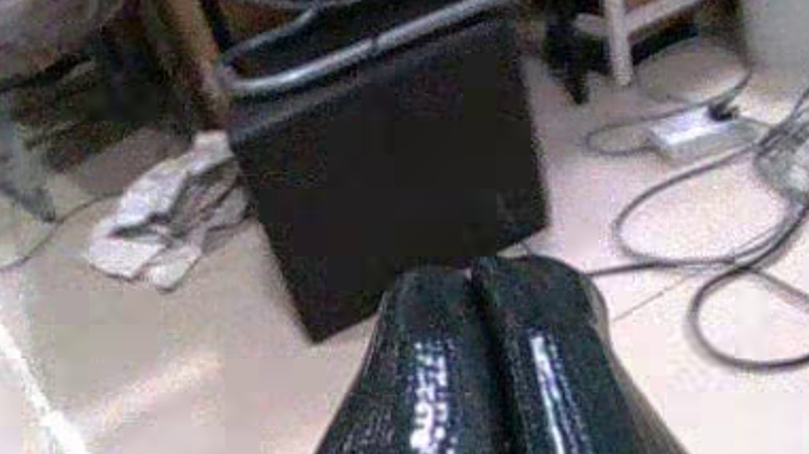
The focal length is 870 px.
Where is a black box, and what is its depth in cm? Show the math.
Position in the image: (383, 170)
Opposite edges: (265, 226), (533, 133)
Span in pixels = √((533 − 265)² + (226 − 133)²) = 284 px
Actual span ≈ 35.5 cm
Depth = focal length × actual span / span in pixels = 870 × 35.5 / 284 = 108.8 cm
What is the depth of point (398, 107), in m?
0.988
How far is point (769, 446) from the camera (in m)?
0.781
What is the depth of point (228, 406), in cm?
101.2
